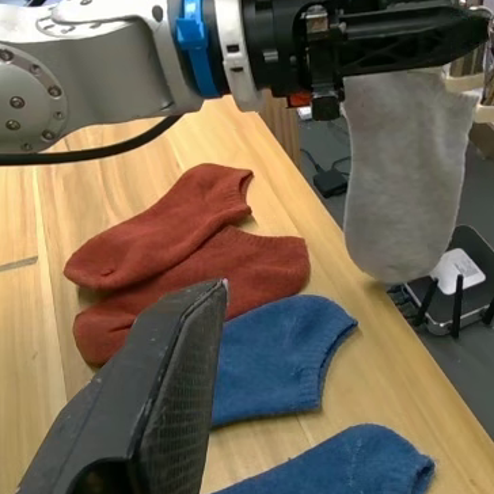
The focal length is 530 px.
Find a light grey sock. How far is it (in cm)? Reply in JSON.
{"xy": [409, 125], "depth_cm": 31.4}
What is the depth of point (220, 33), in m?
0.233
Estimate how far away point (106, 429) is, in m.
0.062
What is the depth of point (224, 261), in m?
0.444
